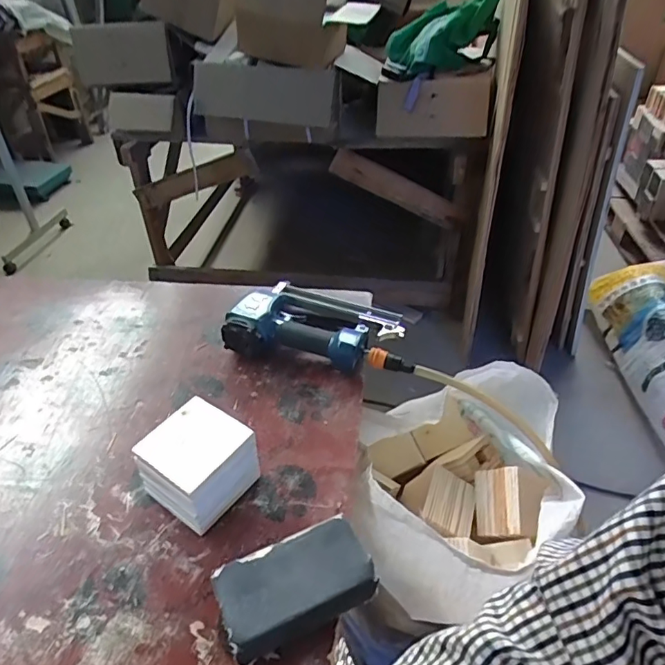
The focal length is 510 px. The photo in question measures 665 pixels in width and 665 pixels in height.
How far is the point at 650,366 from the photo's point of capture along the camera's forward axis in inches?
55.36

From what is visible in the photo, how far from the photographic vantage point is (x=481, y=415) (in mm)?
815

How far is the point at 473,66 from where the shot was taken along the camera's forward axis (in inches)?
48.79

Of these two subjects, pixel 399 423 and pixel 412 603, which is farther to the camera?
pixel 399 423

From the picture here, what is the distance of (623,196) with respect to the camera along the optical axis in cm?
207.4

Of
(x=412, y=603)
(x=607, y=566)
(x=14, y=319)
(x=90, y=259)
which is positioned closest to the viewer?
(x=607, y=566)

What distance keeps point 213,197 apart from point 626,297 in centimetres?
140.7

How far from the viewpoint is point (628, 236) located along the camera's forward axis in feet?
6.68

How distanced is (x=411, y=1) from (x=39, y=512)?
153.6 centimetres

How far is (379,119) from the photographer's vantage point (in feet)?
4.08

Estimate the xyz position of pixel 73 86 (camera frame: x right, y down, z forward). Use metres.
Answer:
(-1.179, -1.119, 2.300)

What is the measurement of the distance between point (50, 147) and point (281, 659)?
2609 mm

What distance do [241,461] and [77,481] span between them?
0.20m

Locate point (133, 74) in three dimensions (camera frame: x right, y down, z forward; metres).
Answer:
(-0.528, -0.684, 1.338)

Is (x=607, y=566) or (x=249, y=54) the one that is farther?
(x=249, y=54)

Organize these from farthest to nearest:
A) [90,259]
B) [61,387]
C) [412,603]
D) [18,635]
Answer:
[90,259] > [61,387] > [412,603] > [18,635]

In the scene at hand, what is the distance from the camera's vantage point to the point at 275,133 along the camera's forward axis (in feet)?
4.33

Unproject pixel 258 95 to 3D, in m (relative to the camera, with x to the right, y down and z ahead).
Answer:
(-0.184, -0.585, 1.247)

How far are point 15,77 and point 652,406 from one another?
104.24 inches

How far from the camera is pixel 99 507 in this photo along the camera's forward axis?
0.55m

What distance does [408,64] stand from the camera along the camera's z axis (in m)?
1.19

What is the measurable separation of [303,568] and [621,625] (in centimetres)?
27.8
